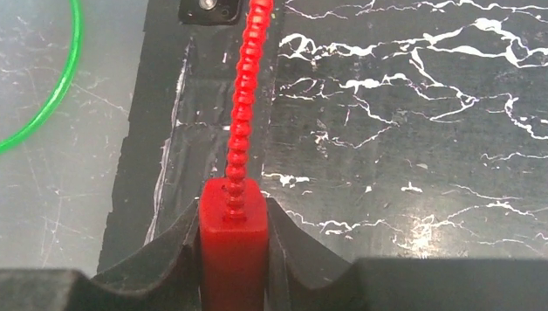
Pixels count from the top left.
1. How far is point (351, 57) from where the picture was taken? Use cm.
Somewhere near 36.6 cm.
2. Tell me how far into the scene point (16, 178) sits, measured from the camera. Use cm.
Close to 41.0 cm.
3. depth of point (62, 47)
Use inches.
Somewhere near 17.2 in.
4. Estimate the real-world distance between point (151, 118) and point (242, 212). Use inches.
Straight line: 12.4 in.
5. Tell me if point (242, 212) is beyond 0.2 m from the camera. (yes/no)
no
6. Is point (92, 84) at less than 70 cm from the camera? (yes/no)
yes
